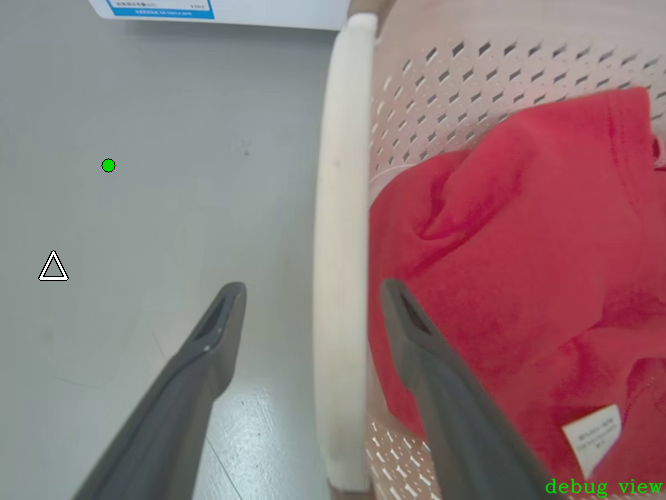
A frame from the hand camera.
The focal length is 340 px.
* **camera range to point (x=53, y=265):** 200 millimeters.
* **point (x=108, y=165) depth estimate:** 209 millimeters.
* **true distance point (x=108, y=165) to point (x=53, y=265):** 70 millimeters.
